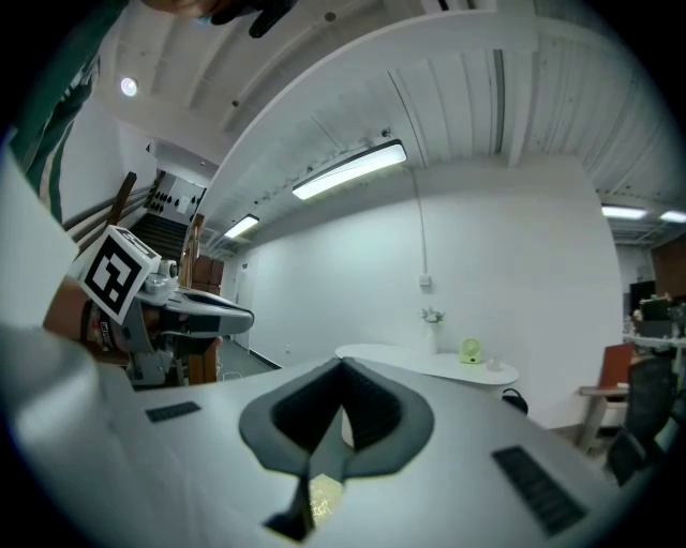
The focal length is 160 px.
camera to the spot at x=325, y=213 distance pls Answer: approx. 2.30 m
From where this photo was taken, how far away is the spot at x=381, y=137? Answer: approx. 1.29 m
Camera distance of the spot at x=405, y=331? Answer: approx. 1.37 m
How far is the spot at x=261, y=182 from me, looking through this camera? Answer: approx. 2.00 m
Judge whether the spot at x=267, y=318 lies more than 2 m away from the camera. Answer: yes
How far would I have to move to get from the spot at x=394, y=215 to the spot at x=261, y=182 in a straight line? Answer: approx. 1.90 m
how far away is the spot at x=405, y=331 from the spot at x=267, y=318 Answer: approx. 2.35 m
From the camera's viewpoint, is the spot at x=435, y=322 closer in than the spot at x=394, y=215? Answer: yes
